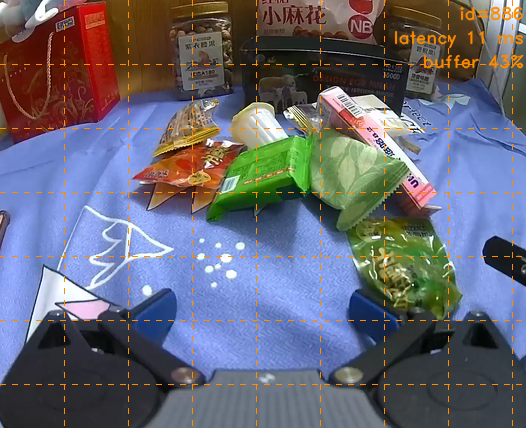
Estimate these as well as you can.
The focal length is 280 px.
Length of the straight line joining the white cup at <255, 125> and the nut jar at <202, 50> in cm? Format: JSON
{"result_cm": 21.5}
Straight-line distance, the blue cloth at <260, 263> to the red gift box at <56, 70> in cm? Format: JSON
{"result_cm": 41.2}
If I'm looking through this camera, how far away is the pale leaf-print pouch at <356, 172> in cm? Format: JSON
{"result_cm": 17.6}
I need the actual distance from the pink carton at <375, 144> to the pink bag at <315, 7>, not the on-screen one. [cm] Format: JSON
{"result_cm": 29.8}
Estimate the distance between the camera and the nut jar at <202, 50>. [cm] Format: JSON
{"result_cm": 34.5}
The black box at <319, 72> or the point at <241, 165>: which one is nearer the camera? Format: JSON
{"result": "point at <241, 165>"}
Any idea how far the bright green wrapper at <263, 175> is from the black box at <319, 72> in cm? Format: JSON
{"result_cm": 18.6}
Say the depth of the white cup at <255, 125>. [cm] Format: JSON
{"result_cm": 22.9}
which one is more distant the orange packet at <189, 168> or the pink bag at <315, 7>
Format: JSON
{"result": "pink bag"}
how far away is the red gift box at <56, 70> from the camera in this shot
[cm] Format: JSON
{"result_cm": 28.3}
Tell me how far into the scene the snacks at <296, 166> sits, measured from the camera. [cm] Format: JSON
{"result_cm": 17.3}
